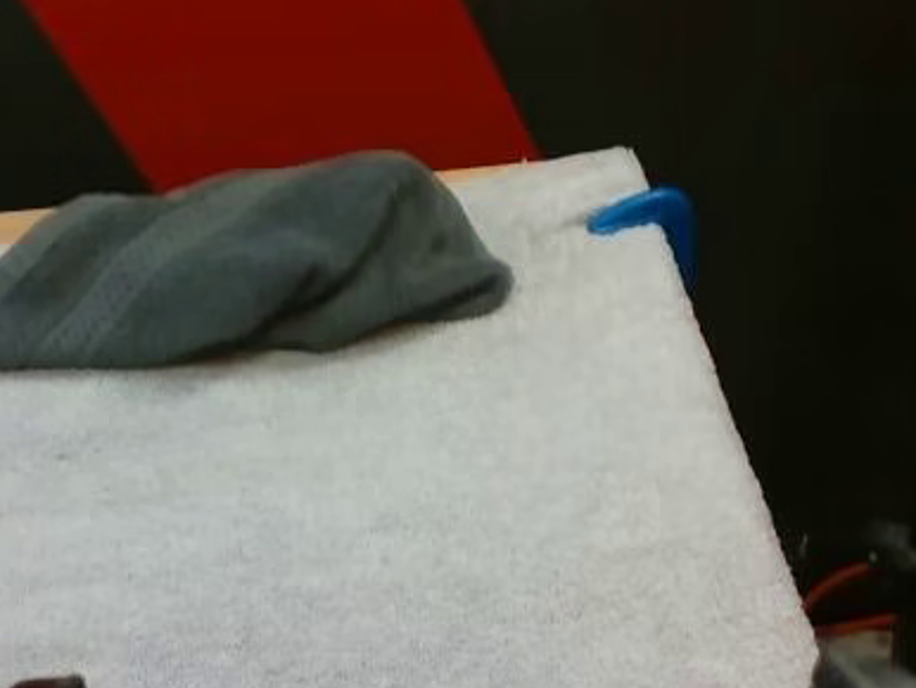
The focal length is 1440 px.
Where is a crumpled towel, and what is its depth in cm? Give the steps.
Position in the image: (229, 259)
Endpoints: (200, 185), (226, 353)
Size in pixels = sqrt((226 - 200)^2 + (353 - 185)^2) = 170 px
True size ≈ 8.7 cm
Depth = focal length * true size / size in pixels = 1440 * 8.7 / 170 = 73.7 cm
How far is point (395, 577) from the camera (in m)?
0.57
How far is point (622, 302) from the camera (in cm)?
70.7
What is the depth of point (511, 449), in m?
0.63
